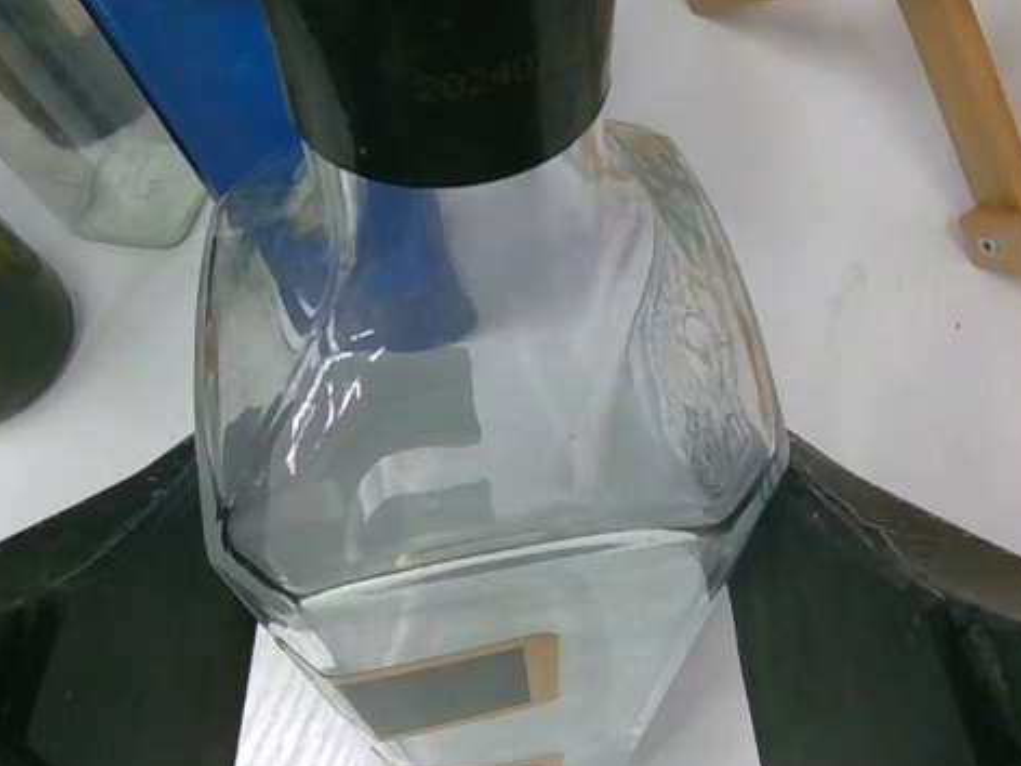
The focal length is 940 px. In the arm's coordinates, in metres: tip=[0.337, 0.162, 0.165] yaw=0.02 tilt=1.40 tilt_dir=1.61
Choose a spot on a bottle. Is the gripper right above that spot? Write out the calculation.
Bottle: at (483, 494)
Going straight down, the gripper lands at: (498, 417)
Offset right in the image ≈ 0.004 m
Offset up in the image ≈ -0.028 m
Image right, in the arm's axes = (cos(yaw), sin(yaw)) = (cos(0.02), sin(0.02)) = (1.000, 0.020)
Image up, in the arm's axes = (-sin(yaw), cos(yaw)) = (-0.020, 1.000)
Move = offset right × image right + offset up × image up = 0.004 × (1.000, 0.020) + (-0.028) × (-0.020, 1.000) = (0.005, -0.028) m
New position = tip + move = (0.337, 0.162) + (0.005, -0.028) = (0.342, 0.134) m
Length of the move = √(0.005² + (-0.028)²) = 0.028 m
Lined up (within 0.02 m)? 0.028 ≥ 0.02, so no
